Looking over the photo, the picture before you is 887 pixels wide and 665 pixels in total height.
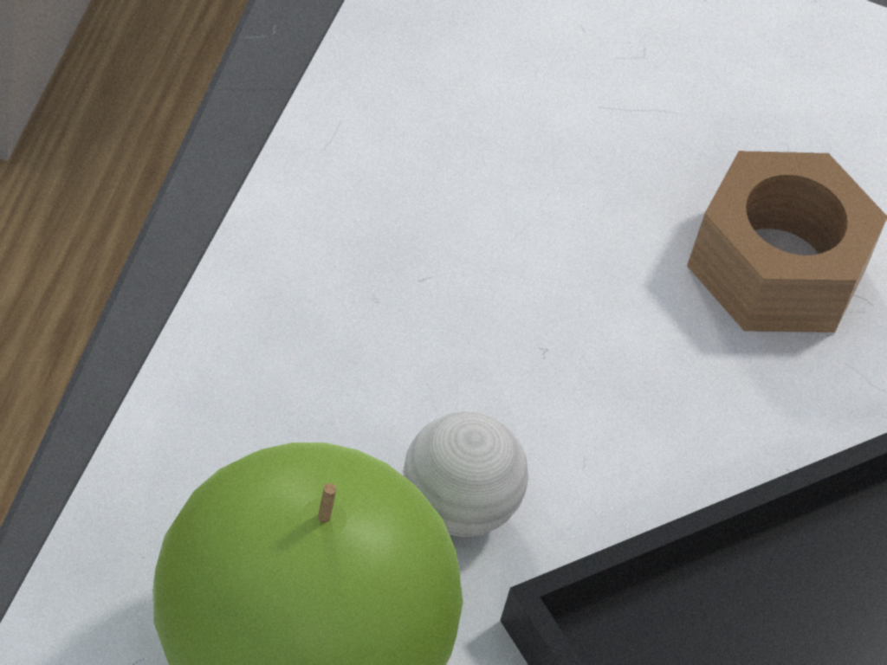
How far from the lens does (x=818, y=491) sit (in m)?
0.675

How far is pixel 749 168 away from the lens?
28.13 inches

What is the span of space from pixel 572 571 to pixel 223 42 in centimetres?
138.3

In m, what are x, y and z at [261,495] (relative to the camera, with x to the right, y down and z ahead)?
(-0.036, 0.032, 0.595)

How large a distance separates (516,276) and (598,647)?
0.103 meters

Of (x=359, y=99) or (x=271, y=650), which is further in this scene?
(x=359, y=99)

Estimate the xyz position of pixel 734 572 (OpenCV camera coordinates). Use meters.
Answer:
(0.064, 0.053, 0.665)

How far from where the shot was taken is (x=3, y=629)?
633 millimetres

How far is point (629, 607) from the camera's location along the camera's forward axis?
656 mm

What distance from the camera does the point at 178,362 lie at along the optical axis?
681 mm

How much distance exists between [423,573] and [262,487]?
0.118ft

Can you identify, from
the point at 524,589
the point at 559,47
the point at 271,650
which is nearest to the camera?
the point at 271,650

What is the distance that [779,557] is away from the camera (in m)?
0.670

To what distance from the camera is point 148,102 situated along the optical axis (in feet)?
6.418

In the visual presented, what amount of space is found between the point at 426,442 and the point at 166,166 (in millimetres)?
1295

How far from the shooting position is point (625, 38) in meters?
0.763

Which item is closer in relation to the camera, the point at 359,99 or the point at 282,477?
the point at 282,477
